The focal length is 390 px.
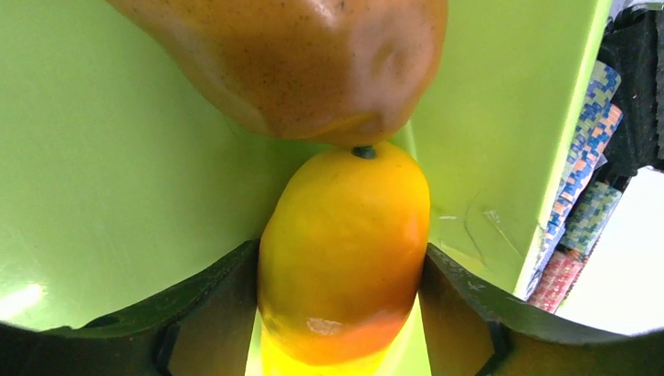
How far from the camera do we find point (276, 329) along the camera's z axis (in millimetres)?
105

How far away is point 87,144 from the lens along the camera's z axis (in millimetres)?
102

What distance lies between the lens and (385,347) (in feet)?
0.44

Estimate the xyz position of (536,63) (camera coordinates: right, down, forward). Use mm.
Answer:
(48, -29, 91)

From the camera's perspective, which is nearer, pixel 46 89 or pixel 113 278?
pixel 46 89

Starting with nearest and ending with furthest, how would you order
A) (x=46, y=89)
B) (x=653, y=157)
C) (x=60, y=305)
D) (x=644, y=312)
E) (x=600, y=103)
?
(x=46, y=89)
(x=60, y=305)
(x=600, y=103)
(x=653, y=157)
(x=644, y=312)

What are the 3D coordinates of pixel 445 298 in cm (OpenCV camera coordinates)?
(2.6, 2.5, 8.8)

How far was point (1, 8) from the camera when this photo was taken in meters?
0.08

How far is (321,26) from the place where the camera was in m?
0.08

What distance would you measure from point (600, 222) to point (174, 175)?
1.288ft

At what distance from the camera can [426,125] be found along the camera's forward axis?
0.413 feet

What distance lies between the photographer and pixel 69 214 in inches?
4.17

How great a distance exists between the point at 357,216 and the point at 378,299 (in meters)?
0.03

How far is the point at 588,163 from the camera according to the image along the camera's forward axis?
25.4 centimetres

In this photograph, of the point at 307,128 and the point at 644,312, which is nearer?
the point at 307,128

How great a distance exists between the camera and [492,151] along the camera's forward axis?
112mm

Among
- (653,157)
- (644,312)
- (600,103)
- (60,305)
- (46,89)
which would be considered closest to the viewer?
(46,89)

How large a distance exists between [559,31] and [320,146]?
0.283ft

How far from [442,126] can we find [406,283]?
51 millimetres

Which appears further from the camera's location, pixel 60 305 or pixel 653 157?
pixel 653 157

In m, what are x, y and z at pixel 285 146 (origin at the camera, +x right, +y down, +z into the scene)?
(-0.016, -0.015, 0.141)

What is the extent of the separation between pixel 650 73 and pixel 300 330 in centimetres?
29.4

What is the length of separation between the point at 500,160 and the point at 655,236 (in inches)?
18.79
